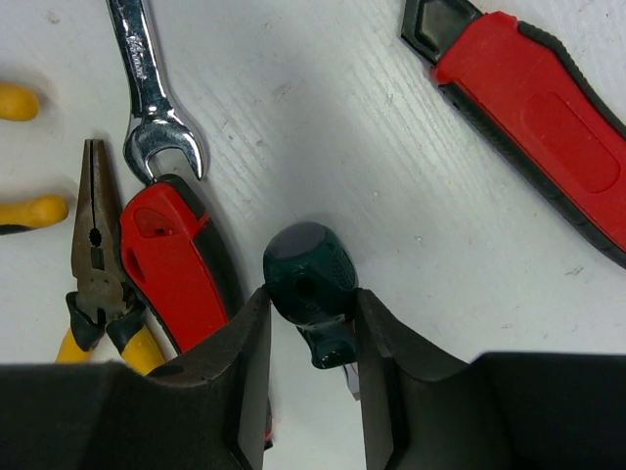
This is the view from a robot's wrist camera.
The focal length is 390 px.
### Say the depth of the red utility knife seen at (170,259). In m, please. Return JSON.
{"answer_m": 0.139}

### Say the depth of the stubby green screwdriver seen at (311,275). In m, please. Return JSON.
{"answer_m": 0.134}

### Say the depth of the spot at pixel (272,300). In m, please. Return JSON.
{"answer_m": 0.141}

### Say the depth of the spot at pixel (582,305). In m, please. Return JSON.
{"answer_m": 0.171}

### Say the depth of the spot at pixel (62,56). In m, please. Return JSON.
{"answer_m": 0.127}

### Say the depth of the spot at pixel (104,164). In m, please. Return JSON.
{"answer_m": 0.140}

